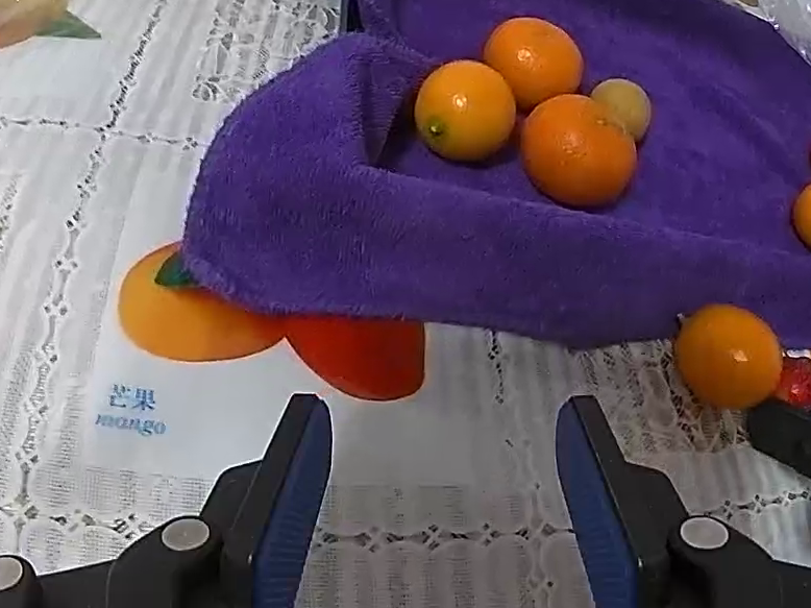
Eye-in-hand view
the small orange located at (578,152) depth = 20.7cm.
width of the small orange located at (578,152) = 4.1cm.
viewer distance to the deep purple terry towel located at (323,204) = 15.8cm.
